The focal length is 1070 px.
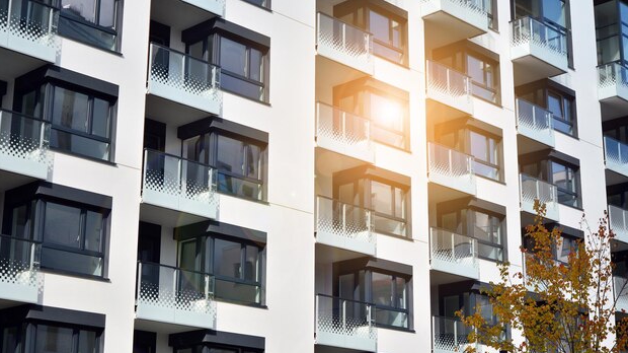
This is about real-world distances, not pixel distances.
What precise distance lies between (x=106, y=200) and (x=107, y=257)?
4.40ft

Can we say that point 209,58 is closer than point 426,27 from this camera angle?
Yes

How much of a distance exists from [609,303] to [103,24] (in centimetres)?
2283

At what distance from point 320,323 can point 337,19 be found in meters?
9.25

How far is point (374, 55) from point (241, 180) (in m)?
7.44

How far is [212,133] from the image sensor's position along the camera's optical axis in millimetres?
28422

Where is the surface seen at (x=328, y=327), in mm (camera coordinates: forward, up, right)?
(29951, -4205, 411)

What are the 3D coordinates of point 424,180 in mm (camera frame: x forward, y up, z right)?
(34469, -114, 3568)

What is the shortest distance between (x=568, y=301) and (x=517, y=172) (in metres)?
11.7

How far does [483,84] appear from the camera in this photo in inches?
1506

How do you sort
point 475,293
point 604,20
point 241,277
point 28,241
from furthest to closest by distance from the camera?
point 604,20
point 475,293
point 241,277
point 28,241

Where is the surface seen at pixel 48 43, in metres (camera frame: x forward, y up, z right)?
(24.67, 3.07, -6.12)

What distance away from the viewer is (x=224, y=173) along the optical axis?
93.2ft

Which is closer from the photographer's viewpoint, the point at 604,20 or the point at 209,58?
the point at 209,58

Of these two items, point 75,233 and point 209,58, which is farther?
point 209,58

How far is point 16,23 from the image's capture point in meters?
24.3

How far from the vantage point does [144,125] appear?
1096 inches

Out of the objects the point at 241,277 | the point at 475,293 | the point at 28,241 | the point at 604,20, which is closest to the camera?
the point at 28,241

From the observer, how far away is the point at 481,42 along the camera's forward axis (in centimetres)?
3841

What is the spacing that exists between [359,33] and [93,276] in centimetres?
1275

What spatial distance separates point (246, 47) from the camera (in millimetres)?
29877

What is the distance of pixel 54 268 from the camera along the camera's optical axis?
23921 mm

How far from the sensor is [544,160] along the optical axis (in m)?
40.3
